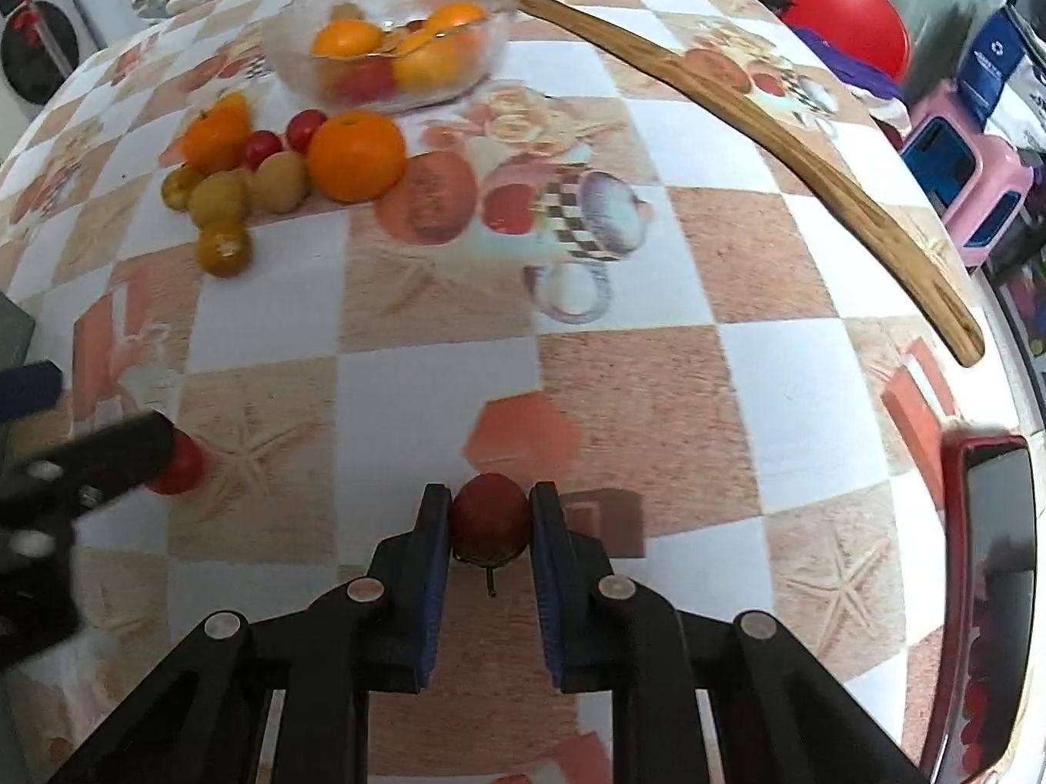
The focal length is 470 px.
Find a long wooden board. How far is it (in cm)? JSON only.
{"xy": [767, 125], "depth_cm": 18.2}
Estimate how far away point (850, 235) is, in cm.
16.6
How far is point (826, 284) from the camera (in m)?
0.156
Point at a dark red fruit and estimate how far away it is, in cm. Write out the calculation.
Position in the image: (490, 523)
Opposite edges: (462, 563), (517, 484)
Size in pixels = sqrt((517 - 462)**2 + (563 - 484)**2) = 96 px
True size ~ 2.4 cm
Distance from the camera = focal length * true size / size in pixels = 470 * 2.4 / 96 = 11.8 cm
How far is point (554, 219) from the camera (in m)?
0.168
